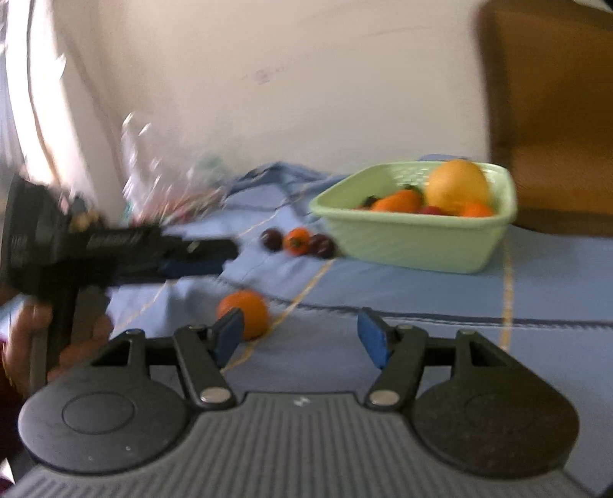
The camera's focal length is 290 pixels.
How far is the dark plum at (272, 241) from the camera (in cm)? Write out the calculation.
True span ≈ 2.7 cm
Endpoints: (272, 227), (272, 252)
Span in pixels = 252 − 227 = 25 px
Distance = focal length × true span ÷ span in pixels = 290 × 2.7 ÷ 25 = 31.3 cm
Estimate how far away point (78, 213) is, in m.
0.64
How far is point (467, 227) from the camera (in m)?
0.17
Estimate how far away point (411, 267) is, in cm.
22.5
